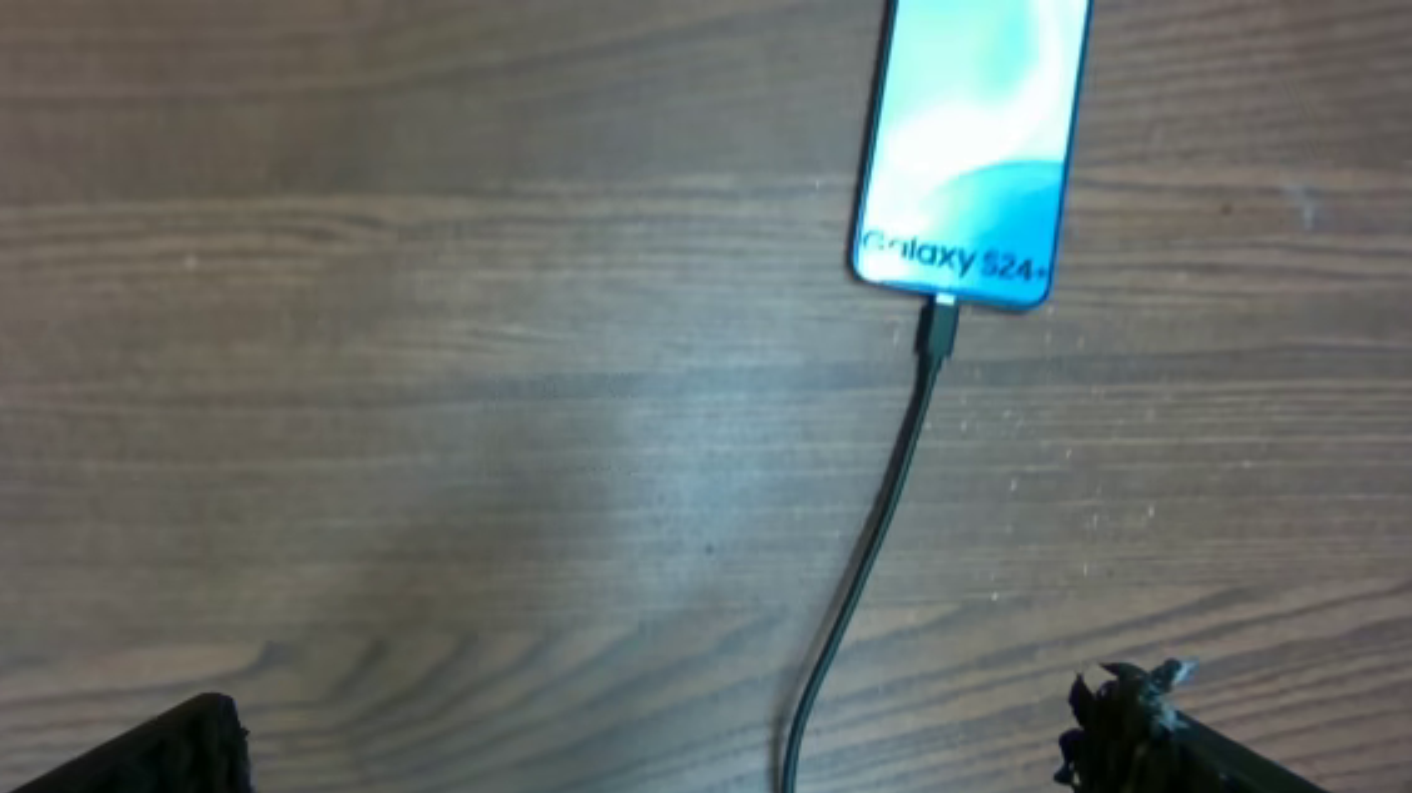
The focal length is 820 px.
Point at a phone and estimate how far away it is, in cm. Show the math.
Pixel: (980, 71)
Edge pixels: (871, 129), (1067, 157)
Apparent size = √((1067 − 871)² + (157 − 129)²) = 198 px
Real size ≈ 7.5 cm
Depth = focal length × real size / apparent size = 820 × 7.5 / 198 = 31.1 cm
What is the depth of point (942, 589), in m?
0.302
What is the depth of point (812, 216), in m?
0.306
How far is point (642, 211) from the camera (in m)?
0.303
